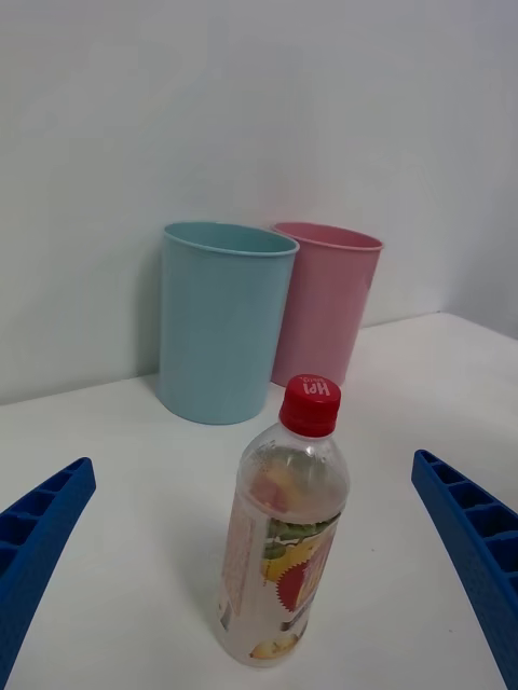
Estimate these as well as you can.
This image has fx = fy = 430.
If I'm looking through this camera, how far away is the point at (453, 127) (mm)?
The depth is 792mm.
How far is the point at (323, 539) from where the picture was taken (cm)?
It's roughly 24.5cm from the lens.
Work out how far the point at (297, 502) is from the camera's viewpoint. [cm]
It's 23.1cm away.
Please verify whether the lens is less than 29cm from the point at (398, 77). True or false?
False
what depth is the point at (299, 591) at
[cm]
Its depth is about 25.9cm.
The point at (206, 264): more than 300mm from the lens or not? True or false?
True
